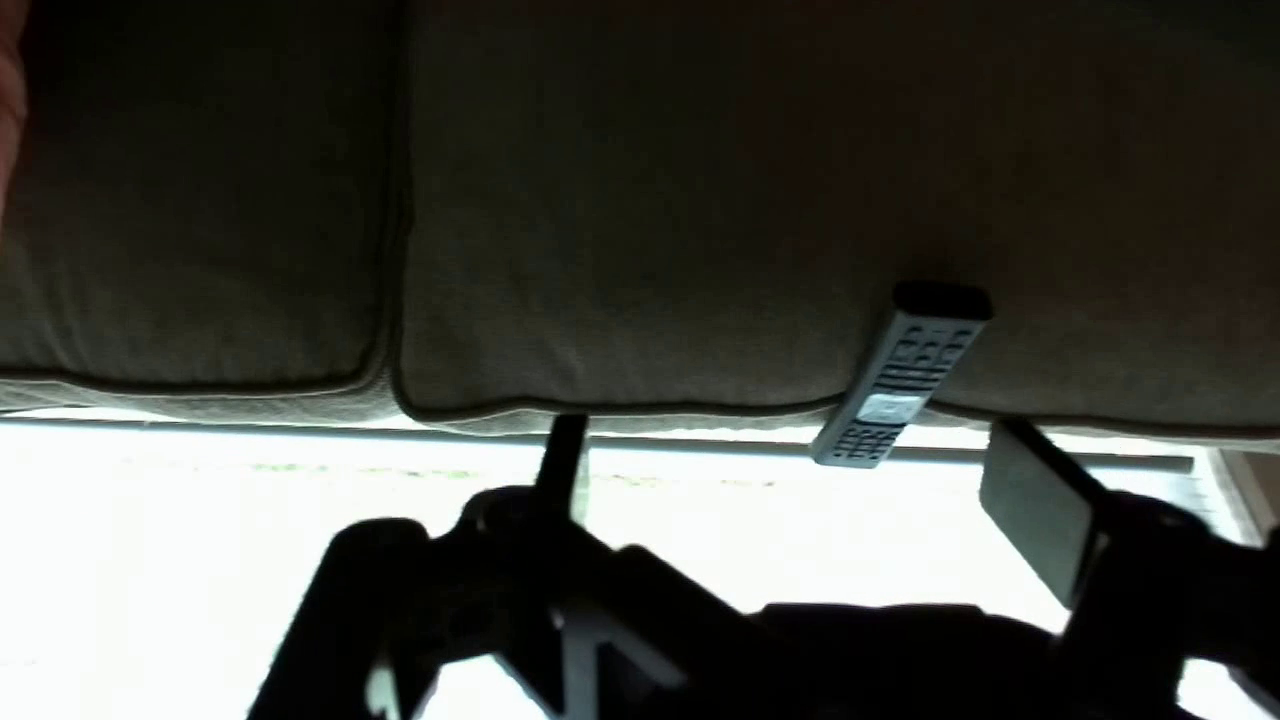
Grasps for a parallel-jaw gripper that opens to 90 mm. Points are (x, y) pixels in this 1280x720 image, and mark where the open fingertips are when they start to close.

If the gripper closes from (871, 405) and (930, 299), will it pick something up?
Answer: No

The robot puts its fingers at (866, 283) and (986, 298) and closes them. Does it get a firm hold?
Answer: No

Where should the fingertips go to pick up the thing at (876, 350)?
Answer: [[834, 333], [962, 378]]

